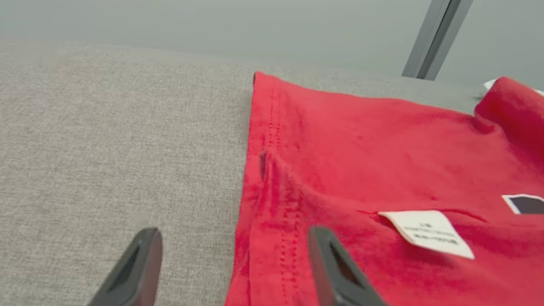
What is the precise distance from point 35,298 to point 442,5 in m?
0.627

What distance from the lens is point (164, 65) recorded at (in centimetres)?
30.9

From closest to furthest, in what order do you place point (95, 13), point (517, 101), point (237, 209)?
point (237, 209), point (517, 101), point (95, 13)

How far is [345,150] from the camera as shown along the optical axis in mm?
209

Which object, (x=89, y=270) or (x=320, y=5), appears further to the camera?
(x=320, y=5)

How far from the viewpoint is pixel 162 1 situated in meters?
0.550

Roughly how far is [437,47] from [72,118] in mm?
575

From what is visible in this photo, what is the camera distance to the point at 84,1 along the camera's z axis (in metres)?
0.544

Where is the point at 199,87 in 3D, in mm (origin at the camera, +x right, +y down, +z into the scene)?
(-54, -48, 277)

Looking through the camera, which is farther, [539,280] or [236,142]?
[236,142]

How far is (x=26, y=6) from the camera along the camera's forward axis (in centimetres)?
54.3

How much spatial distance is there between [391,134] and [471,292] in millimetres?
113

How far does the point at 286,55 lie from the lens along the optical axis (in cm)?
61.0

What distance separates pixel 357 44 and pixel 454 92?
289 millimetres

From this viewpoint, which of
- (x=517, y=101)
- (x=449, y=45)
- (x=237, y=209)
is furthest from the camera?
(x=449, y=45)

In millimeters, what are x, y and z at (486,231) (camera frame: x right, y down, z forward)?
(90, 33, 161)

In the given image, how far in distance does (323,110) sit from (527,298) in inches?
5.60

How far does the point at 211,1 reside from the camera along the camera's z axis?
554 millimetres

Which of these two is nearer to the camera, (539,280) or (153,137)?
(539,280)

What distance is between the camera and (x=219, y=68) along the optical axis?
31.7cm

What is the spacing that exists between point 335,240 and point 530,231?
0.378 ft

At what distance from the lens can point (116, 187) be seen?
0.578ft

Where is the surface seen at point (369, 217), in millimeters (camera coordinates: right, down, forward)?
(37, 25, 145)
